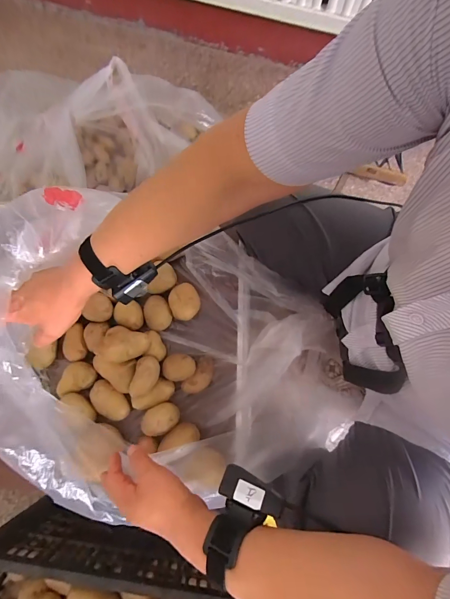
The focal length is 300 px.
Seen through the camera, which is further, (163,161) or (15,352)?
(163,161)

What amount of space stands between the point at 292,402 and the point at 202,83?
1189mm

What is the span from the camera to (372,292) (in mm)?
388

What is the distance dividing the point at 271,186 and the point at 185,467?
447 mm

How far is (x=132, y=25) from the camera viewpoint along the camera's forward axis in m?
1.35

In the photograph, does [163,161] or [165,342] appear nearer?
[165,342]

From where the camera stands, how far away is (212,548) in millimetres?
302

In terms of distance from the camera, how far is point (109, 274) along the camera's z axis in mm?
376

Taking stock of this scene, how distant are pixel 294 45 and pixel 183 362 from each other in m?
1.28

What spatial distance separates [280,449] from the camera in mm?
528

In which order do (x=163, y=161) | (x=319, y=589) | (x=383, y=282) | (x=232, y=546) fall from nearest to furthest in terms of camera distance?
1. (x=319, y=589)
2. (x=232, y=546)
3. (x=383, y=282)
4. (x=163, y=161)

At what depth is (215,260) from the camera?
0.57 m

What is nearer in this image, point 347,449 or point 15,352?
point 347,449

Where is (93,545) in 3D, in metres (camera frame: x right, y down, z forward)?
(-0.251, 0.469, 0.583)

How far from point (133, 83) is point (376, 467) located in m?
1.01

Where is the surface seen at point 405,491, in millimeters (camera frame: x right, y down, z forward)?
(202, 214, 342)

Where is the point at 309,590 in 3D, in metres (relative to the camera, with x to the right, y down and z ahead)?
(0.068, 0.236, 0.249)

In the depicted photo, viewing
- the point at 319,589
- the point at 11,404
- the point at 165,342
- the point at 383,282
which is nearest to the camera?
the point at 319,589

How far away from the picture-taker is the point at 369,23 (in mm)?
218

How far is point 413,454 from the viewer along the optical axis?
367 millimetres

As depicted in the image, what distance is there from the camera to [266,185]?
0.31m

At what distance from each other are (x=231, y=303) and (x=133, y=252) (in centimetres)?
27.0

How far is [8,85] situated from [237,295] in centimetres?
95.0
